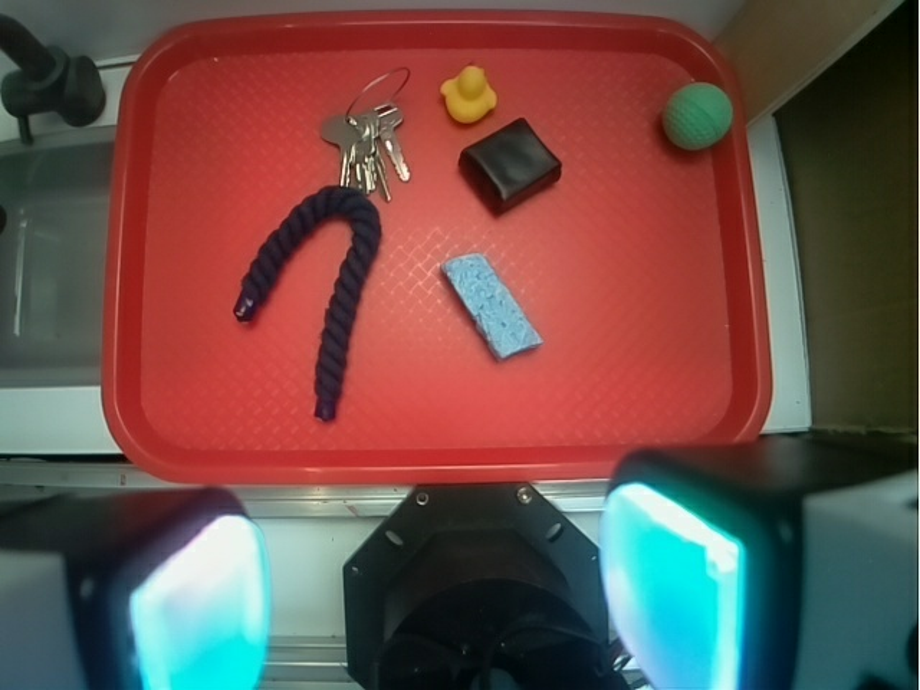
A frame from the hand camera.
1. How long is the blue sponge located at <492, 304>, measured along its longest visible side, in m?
Roughly 0.067 m
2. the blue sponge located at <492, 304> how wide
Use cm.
Roughly 2.8 cm
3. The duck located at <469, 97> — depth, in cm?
Roughly 29.2 cm
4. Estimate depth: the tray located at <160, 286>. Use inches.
Roughly 11.6 in
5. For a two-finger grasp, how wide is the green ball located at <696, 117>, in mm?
Roughly 42 mm
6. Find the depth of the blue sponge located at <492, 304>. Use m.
Roughly 0.276 m
